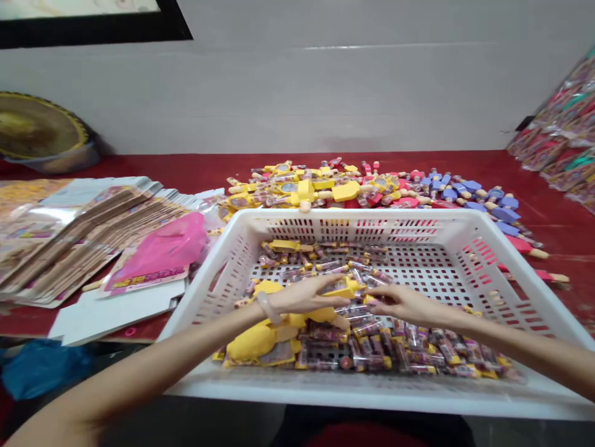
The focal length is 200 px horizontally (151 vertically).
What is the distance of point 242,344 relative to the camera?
35.5cm

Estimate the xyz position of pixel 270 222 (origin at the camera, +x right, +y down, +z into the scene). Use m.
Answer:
(-0.068, -0.003, 0.548)

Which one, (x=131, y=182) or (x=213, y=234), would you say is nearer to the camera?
(x=213, y=234)

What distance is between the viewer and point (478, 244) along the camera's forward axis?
0.404 metres

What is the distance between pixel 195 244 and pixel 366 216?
0.511 m

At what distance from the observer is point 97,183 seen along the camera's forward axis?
821 mm

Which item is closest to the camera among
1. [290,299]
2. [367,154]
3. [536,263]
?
[290,299]

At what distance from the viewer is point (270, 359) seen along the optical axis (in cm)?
36.4

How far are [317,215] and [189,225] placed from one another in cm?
39.2

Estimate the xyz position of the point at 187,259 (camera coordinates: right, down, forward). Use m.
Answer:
(-0.312, 0.137, 0.617)

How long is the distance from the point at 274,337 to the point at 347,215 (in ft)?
1.169

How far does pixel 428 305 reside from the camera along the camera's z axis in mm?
250

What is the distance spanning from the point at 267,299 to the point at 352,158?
0.990 meters

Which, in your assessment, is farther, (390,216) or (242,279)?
(242,279)

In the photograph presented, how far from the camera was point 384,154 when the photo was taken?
99.9 cm

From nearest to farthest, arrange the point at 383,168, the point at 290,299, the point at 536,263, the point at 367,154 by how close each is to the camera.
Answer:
the point at 290,299 → the point at 536,263 → the point at 383,168 → the point at 367,154

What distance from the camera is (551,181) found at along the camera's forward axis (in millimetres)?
669

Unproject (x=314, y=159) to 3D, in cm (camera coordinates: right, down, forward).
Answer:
(9.7, -45.7, 104.7)

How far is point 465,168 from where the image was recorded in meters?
0.849

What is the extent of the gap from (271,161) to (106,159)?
3.532 ft

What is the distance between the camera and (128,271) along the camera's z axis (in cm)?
62.5

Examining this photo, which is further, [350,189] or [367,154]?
[367,154]

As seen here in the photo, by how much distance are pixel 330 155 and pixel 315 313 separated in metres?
0.995
